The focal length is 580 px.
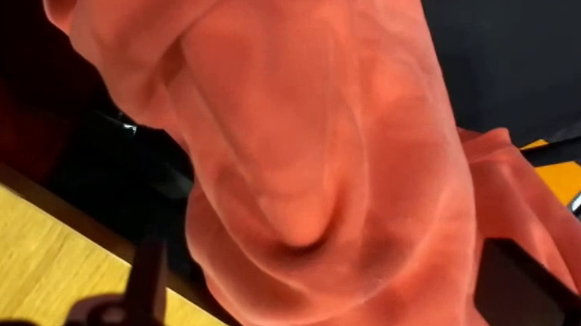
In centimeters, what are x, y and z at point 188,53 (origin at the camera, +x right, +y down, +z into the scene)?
(-2.9, -3.2, 16.6)

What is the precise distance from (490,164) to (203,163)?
0.305 meters

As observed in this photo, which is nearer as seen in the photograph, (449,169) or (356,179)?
(356,179)

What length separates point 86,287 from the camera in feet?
1.186

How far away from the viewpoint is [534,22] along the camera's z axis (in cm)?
66.0

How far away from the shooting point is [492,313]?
15.9 cm

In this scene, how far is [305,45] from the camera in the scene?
18.3cm

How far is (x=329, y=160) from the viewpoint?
0.184 m

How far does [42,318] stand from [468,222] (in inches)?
10.95

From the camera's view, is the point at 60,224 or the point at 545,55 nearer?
the point at 60,224

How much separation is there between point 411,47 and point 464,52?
36.6cm

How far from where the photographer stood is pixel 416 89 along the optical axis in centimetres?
27.5

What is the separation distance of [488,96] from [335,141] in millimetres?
537

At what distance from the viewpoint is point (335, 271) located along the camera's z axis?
0.187 metres

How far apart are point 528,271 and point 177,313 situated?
280mm

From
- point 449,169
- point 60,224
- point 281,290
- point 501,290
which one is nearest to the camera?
point 501,290

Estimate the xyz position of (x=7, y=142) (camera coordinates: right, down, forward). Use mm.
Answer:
(-548, -41, 1065)

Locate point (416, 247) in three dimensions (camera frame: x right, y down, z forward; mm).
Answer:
(42, 29, 201)

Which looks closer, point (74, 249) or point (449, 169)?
point (449, 169)

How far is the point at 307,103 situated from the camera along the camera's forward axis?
181 mm

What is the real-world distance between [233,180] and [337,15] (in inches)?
2.61

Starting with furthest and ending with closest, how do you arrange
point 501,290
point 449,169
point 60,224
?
point 60,224 → point 449,169 → point 501,290

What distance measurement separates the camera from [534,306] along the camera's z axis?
139 millimetres
